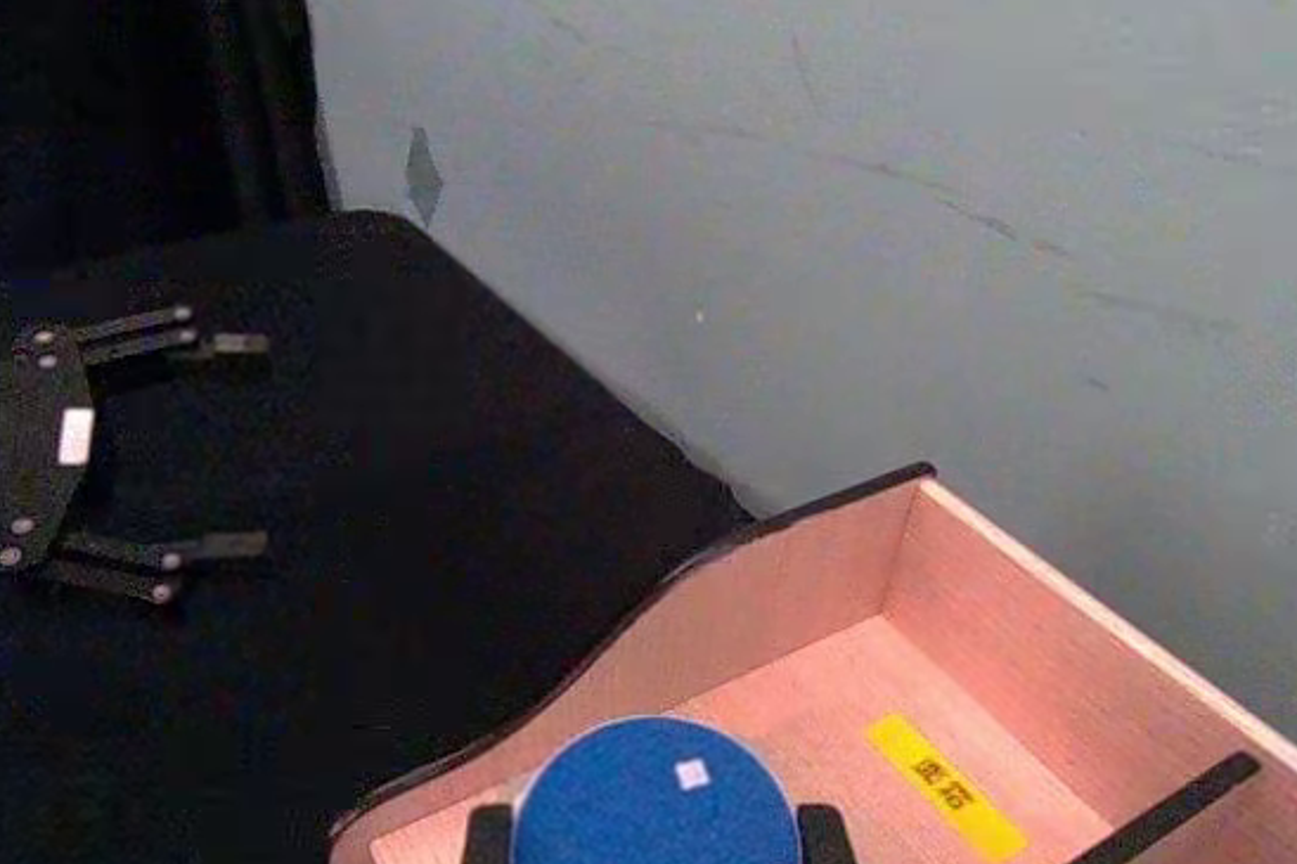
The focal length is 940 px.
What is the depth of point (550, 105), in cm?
51.2
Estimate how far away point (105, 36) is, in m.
0.725
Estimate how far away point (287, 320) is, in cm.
62.1
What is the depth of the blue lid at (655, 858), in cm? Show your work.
Actual size ≈ 4.6 cm
Edge pixels: (512, 858), (798, 858)
Size in pixels = 798 − 512 = 286 px
Distance from the camera = focal length × actual size ÷ size in pixels = 940 × 4.6 ÷ 286 = 15.1 cm
